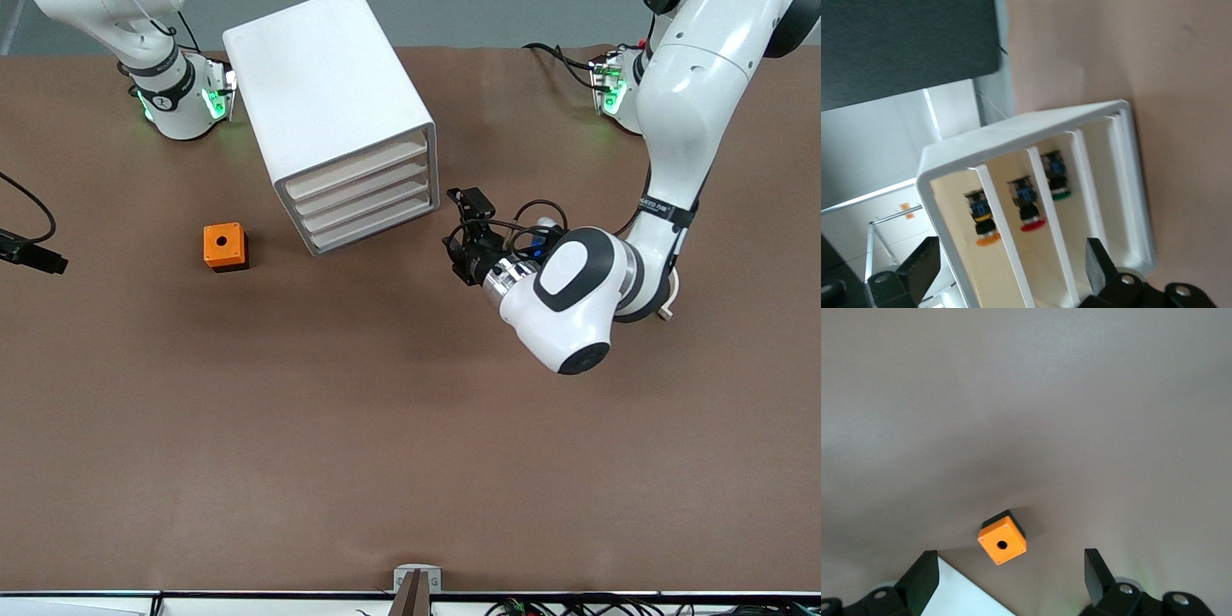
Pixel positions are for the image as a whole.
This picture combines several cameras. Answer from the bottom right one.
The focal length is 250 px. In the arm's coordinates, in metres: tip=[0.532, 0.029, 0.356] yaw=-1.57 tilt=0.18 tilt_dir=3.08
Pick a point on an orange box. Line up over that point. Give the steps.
Orange box: at (1002, 537)
Going straight down, the gripper lands at: (1022, 441)
Offset right in the image ≈ -0.043 m
Offset up in the image ≈ -0.187 m
Image right, in the arm's axes = (cos(yaw), sin(yaw)) = (cos(-1.57), sin(-1.57)) = (0.001, -1.000)
Image up, in the arm's axes = (-sin(yaw), cos(yaw)) = (1.000, 0.001)
Move = offset right × image right + offset up × image up = -0.043 × (0.001, -1.000) + (-0.187) × (1.000, 0.001) = (-0.187, 0.043) m
Goal = tip + move = (0.532, 0.029) + (-0.187, 0.043) = (0.345, 0.072) m
Distance to move = √((-0.187)² + 0.043²) = 0.192 m
Already lined up (within 0.02 m)? 0.192 ≥ 0.02, so no
